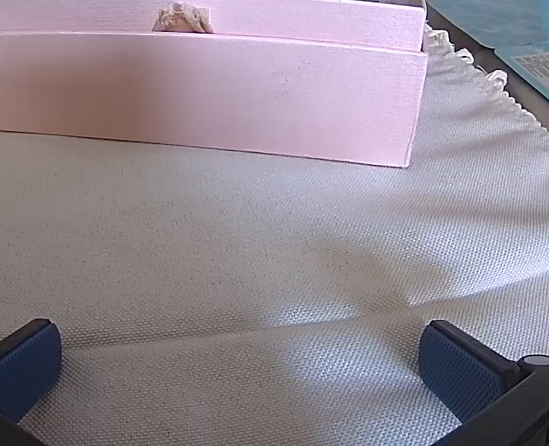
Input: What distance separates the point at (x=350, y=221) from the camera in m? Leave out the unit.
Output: 0.19
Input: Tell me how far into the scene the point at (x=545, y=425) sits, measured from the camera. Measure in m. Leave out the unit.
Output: 0.07
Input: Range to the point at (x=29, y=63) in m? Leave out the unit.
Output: 0.21
